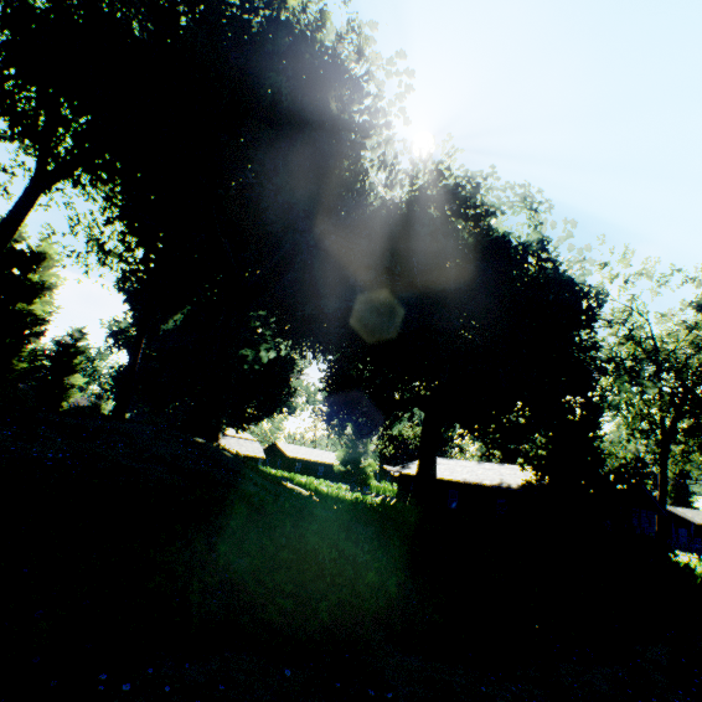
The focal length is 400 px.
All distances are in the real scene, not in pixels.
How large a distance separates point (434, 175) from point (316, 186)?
786cm

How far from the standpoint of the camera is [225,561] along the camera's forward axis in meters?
5.40

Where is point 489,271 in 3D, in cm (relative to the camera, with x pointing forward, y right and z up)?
(2771, 973, 559)

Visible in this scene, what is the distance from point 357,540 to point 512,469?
110 feet

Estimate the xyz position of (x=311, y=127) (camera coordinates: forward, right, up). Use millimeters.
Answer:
(19640, -1864, 10805)

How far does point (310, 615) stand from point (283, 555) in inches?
46.4

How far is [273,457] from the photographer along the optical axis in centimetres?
7658

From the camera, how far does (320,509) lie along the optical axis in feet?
21.5

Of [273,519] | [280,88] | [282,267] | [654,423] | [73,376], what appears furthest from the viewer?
[73,376]

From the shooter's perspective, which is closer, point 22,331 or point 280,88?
point 280,88

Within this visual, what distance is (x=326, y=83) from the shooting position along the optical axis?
18.7 meters

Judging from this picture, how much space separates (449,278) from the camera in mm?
22428

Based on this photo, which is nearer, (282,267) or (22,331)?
(282,267)

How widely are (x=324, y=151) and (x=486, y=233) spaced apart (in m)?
9.73

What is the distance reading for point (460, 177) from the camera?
74.5 feet

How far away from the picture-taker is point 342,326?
3118cm

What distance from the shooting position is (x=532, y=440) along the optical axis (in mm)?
16986

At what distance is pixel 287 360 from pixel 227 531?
48400mm

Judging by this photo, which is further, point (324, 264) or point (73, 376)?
point (73, 376)

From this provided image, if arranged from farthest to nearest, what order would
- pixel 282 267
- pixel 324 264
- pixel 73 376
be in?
pixel 73 376 > pixel 324 264 > pixel 282 267

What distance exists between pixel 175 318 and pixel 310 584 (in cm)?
2796

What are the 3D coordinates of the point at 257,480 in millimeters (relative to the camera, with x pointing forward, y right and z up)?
(17996, -4233, -5901)

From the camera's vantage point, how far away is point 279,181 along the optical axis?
20057 mm
